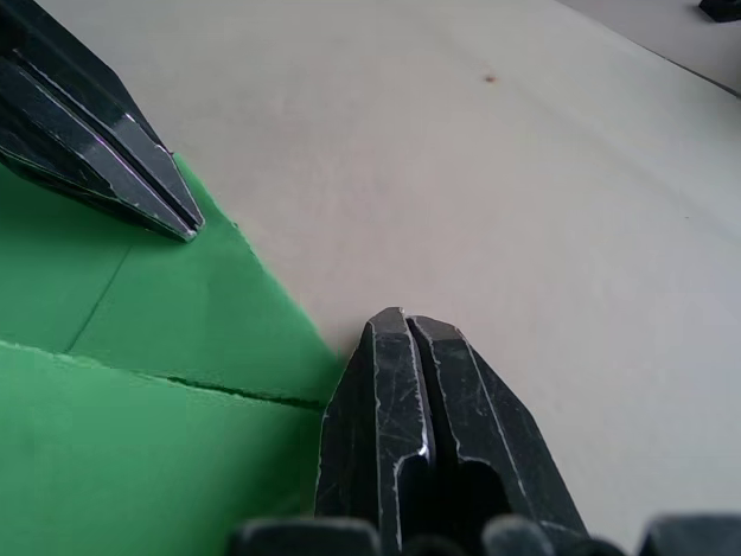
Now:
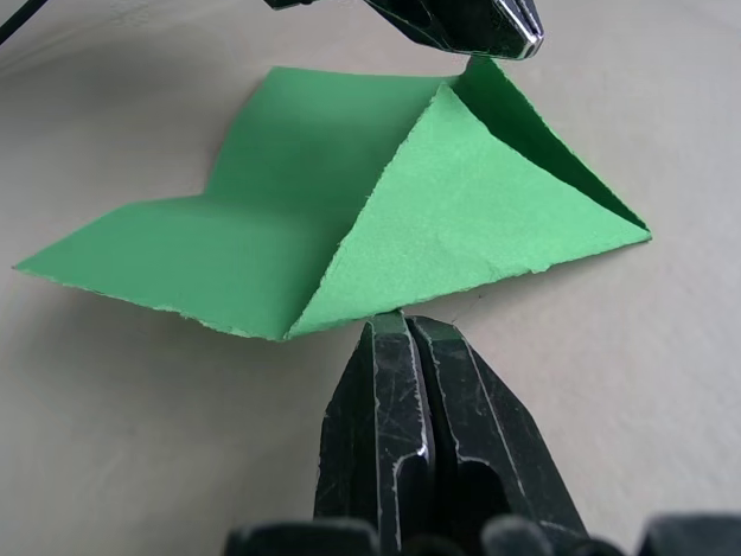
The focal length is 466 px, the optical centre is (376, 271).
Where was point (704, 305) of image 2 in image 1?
hidden
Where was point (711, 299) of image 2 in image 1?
hidden
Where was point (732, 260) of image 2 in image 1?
[461, 314]
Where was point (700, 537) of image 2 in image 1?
on the gripper
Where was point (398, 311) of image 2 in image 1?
on the gripper
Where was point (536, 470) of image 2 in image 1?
on the gripper
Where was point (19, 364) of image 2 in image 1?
out of view
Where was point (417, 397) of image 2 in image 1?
on the gripper
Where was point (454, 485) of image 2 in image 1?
on the gripper
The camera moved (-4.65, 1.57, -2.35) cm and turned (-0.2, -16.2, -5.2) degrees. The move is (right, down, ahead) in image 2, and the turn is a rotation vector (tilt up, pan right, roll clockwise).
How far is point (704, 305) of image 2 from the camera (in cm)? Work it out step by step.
In image 1: hidden, so can't triangulate
Depth by eye: about 11.7 cm
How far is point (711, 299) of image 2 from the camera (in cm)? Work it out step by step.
In image 1: hidden, so can't triangulate
Depth by eye: about 11.7 cm
